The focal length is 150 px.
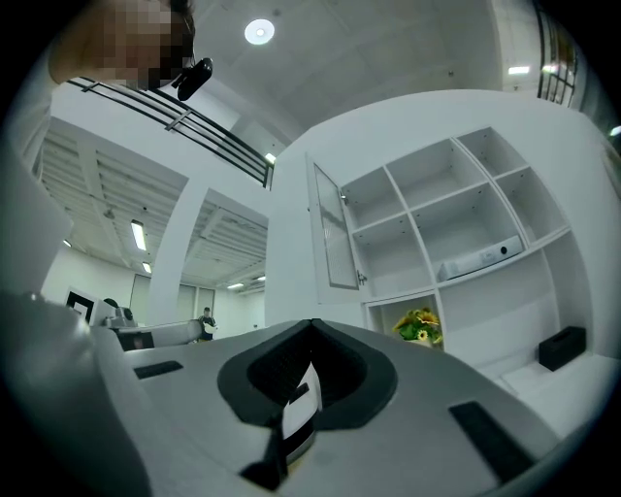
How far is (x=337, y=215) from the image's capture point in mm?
629

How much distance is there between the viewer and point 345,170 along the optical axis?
1178mm

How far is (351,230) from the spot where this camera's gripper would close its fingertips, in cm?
62.8

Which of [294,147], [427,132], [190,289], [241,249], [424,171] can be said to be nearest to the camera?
[424,171]

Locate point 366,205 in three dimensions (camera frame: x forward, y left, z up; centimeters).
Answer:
(93.5, -38.2, 29.6)

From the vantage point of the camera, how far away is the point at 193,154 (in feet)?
3.679

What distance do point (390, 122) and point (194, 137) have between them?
228.7cm

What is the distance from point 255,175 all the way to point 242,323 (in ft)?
20.187

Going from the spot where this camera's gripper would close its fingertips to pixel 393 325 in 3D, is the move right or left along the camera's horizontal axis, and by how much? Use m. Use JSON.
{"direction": "right", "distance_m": 0.414}

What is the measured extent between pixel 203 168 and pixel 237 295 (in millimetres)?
6064

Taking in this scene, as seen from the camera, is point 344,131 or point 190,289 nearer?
point 344,131

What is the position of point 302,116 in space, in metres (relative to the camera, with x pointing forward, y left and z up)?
(3.439, 0.224, 3.871)

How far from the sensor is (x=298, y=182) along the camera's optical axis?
5.196ft

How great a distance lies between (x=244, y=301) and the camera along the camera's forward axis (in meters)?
6.165

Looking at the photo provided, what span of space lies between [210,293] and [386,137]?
23.542 ft

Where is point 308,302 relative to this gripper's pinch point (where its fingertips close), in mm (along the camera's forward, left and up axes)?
(920, 6, -334)

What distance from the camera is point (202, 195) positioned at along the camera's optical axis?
1134 mm

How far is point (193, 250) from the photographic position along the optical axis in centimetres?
248.8

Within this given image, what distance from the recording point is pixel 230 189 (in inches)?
55.11

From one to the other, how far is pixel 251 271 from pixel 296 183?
319.7 cm

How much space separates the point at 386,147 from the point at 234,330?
726.9cm

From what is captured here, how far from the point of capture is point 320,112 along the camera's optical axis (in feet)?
10.928

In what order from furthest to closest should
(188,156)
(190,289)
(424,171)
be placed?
(190,289)
(188,156)
(424,171)

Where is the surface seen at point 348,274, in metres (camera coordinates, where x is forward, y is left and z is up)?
(0.522, -0.142, -0.092)

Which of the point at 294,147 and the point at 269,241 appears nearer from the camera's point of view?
the point at 269,241

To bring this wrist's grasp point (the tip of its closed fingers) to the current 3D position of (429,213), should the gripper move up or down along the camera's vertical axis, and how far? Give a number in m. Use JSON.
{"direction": "up", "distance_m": 0.213}

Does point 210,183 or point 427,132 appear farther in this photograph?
point 210,183
